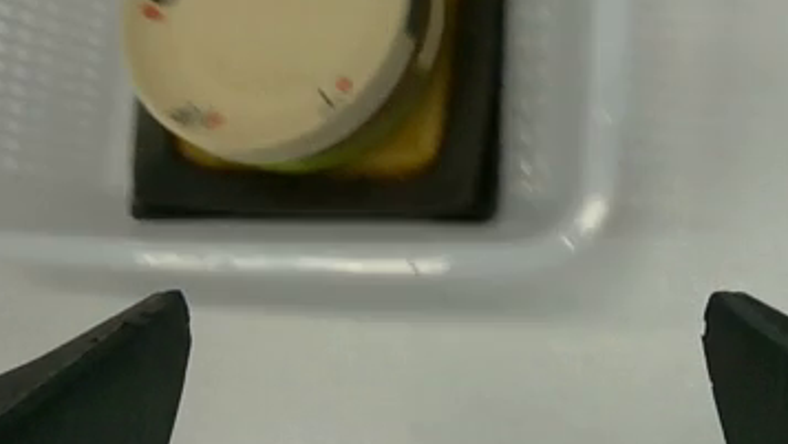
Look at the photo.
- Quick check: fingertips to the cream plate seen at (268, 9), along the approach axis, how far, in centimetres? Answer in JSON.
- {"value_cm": 27.2}
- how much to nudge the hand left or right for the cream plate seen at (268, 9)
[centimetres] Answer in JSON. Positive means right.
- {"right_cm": -8.8}
